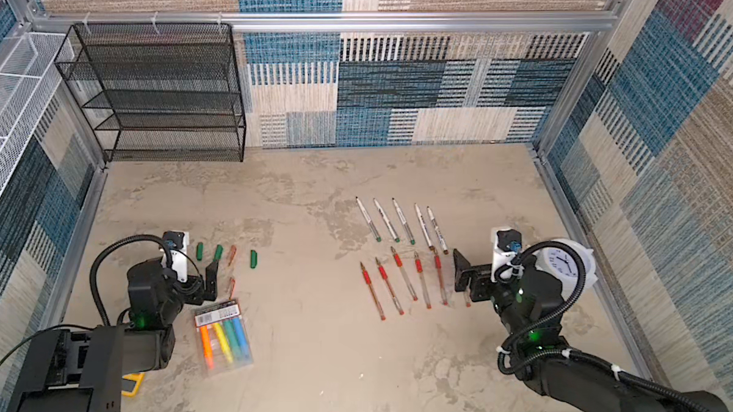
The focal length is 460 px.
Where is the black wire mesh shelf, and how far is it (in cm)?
(179, 81), 110.3 cm
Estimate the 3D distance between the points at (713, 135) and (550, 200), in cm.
40.1
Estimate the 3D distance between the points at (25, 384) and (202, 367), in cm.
42.8
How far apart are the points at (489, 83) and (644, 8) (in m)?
0.32
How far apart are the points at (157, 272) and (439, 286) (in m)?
0.57
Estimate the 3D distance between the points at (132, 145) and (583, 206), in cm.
114.0
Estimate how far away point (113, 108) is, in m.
1.12
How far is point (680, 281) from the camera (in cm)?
81.9
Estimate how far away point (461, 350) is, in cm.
89.3
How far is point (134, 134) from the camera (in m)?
1.21
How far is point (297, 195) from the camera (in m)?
1.14
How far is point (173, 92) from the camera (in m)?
1.11
